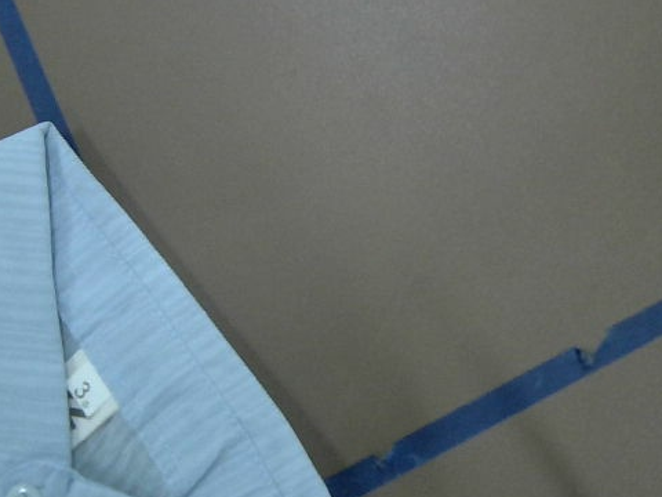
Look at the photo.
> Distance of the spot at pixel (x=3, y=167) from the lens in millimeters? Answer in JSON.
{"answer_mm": 224}
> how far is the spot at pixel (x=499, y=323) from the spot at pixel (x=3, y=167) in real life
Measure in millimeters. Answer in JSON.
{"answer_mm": 180}
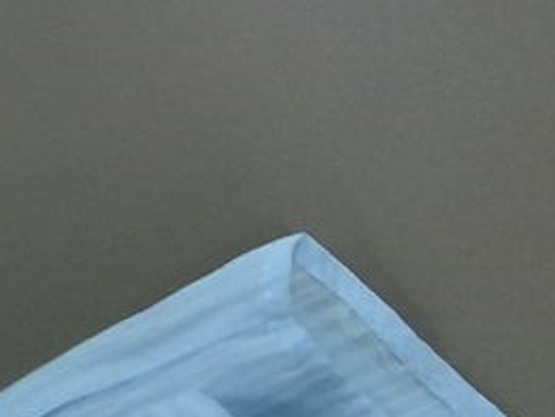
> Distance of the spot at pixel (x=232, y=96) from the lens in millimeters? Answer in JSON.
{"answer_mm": 250}
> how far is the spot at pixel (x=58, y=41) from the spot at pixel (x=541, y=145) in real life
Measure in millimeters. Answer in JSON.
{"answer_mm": 124}
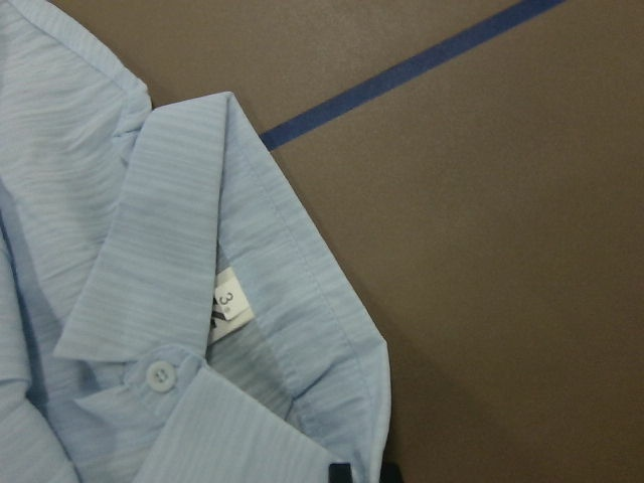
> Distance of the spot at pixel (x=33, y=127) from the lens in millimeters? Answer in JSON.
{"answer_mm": 231}
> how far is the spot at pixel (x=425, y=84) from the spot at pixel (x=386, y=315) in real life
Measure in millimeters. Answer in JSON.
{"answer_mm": 104}
